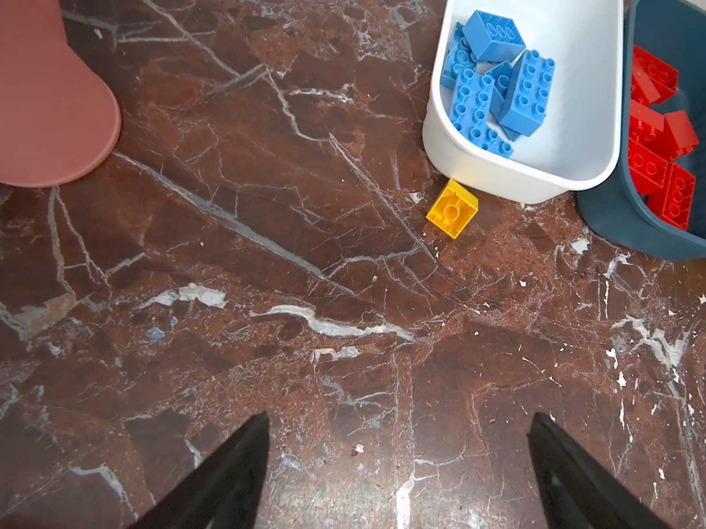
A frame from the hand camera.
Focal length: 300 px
Operator: Measuring distance in pixels from the image's bottom edge, which of the yellow lego at [454, 210] or the blue lego at [521, 116] is closer?
Robot: the yellow lego
Operator: Sweeping your gaze down the frame from its upper edge, which would you notice first, the blue lego at [521, 116] or the yellow lego at [454, 210]?
Robot: the blue lego
